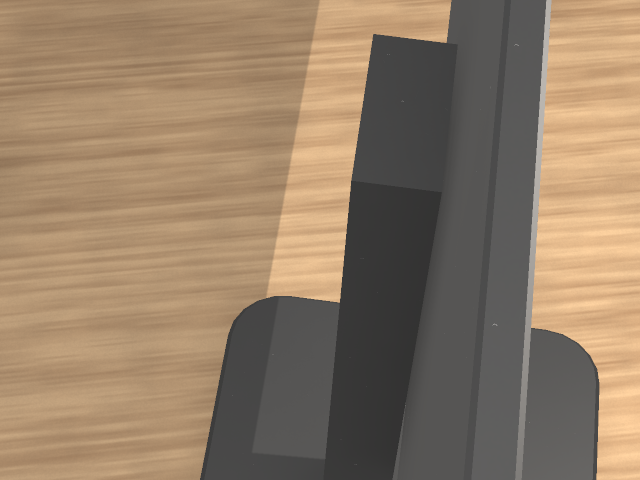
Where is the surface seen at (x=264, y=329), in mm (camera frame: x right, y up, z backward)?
(-25, -41, -722)

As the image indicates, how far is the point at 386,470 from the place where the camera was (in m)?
0.568

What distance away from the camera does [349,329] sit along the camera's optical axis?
49.5cm

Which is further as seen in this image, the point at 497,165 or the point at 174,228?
the point at 174,228

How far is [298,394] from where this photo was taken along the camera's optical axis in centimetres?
70.3

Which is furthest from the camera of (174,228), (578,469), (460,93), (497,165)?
(174,228)

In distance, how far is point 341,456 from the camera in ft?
1.850

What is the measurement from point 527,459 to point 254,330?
136 millimetres

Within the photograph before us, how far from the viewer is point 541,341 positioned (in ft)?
2.377

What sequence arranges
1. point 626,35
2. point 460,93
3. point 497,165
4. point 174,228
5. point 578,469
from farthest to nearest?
point 626,35
point 174,228
point 578,469
point 460,93
point 497,165

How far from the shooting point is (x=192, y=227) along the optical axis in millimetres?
766

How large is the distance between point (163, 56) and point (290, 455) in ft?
0.812

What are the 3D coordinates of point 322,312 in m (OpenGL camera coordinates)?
(0.001, -0.033, -0.729)

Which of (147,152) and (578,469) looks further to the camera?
(147,152)

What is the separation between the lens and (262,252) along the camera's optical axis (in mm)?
759

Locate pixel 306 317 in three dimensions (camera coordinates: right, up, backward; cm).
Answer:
(-0.6, -3.6, -72.7)

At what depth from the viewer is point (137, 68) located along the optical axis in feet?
2.700

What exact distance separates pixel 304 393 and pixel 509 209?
46.6 cm

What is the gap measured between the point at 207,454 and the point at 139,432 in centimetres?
3.6

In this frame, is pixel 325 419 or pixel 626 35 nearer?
pixel 325 419

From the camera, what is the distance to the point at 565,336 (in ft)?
2.387

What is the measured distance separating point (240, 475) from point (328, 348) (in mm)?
75

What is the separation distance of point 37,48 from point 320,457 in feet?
0.929
